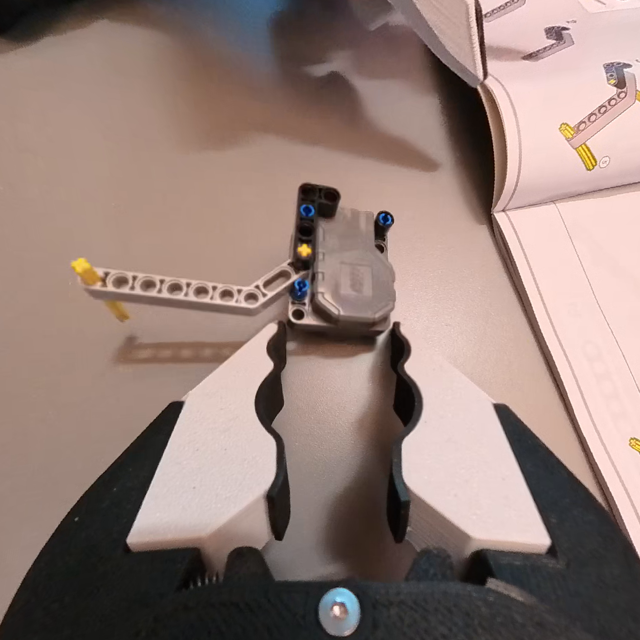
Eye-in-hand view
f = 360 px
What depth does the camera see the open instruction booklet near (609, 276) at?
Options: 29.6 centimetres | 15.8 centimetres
15.8 centimetres

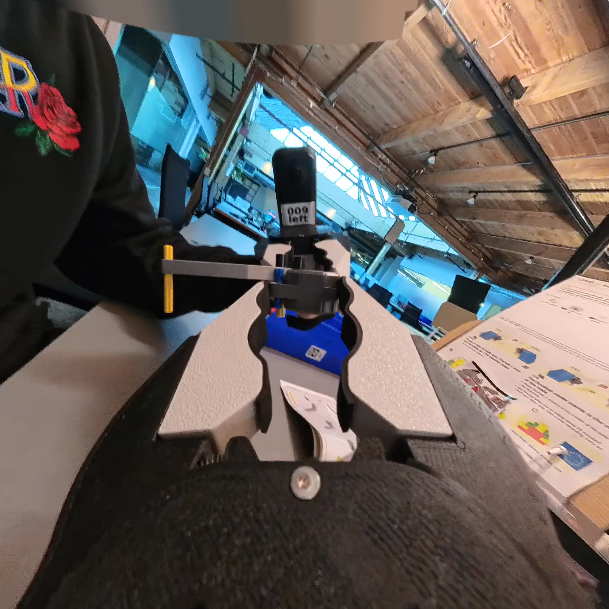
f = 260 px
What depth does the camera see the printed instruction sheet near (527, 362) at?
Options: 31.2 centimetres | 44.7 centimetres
44.7 centimetres

